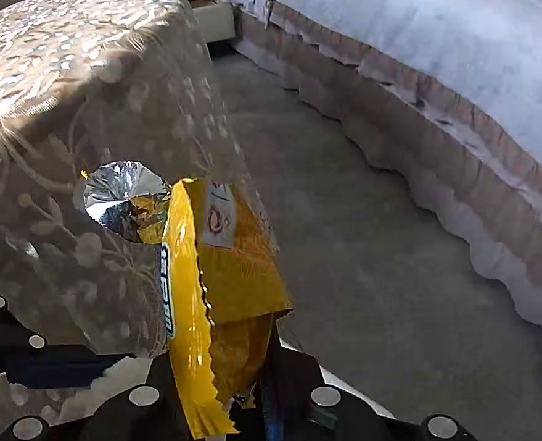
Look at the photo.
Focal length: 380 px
Is the spot at [262, 157] less than 50 centimetres away from where the picture was taken?
No

Is the spot at [537, 123] less than 70 centimetres away from where the picture was taken?
Yes

Is the spot at [476, 96] less than 100 centimetres away from where the picture was taken?
Yes

